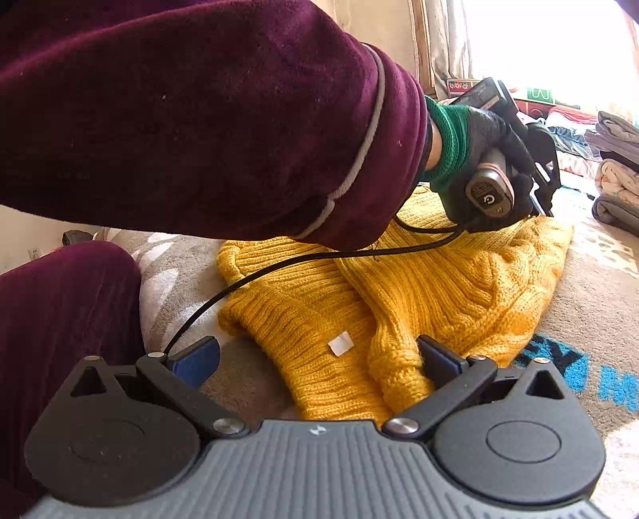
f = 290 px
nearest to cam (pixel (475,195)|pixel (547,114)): Pixel (475,195)
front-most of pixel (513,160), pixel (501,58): Pixel (513,160)
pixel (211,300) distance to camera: 21.3 cm
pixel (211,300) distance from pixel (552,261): 27.6 cm
